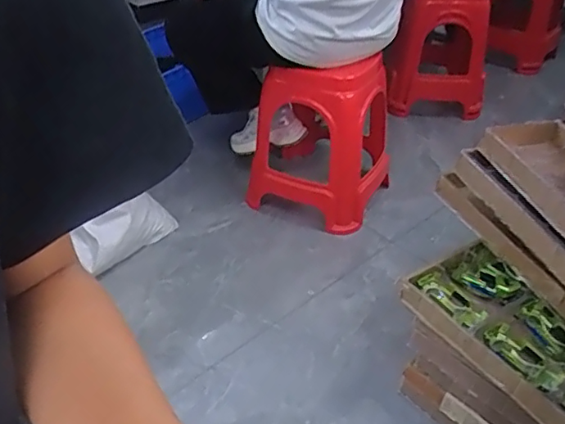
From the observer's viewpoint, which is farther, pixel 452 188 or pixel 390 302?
pixel 390 302

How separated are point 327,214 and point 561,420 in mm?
887

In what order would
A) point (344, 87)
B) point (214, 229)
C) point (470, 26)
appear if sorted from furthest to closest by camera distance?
point (470, 26), point (214, 229), point (344, 87)

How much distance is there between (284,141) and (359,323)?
58.8 centimetres

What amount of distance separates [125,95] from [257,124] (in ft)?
4.378

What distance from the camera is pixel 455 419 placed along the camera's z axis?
1046 mm

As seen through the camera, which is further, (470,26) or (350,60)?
(470,26)

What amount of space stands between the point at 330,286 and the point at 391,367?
0.300m

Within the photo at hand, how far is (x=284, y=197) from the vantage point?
5.221ft

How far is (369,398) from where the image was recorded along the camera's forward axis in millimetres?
1161

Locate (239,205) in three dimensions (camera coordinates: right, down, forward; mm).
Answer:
(-132, -19, 1689)

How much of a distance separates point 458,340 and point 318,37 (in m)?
0.733

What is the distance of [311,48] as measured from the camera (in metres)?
1.264

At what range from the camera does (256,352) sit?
126.3cm

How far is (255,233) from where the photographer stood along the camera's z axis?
156.1cm

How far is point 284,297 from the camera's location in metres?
1.397

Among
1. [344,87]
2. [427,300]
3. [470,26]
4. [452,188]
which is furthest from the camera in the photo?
[470,26]

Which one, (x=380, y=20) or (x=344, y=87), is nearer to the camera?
(x=380, y=20)

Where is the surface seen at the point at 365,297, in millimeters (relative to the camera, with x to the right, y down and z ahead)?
(204, 210, 1351)

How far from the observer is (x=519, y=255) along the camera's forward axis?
985 millimetres

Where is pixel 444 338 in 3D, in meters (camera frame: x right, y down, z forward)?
(0.283, 0.221, 0.961)

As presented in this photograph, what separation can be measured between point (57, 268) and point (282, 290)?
112.4 cm

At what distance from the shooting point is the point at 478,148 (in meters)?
1.039
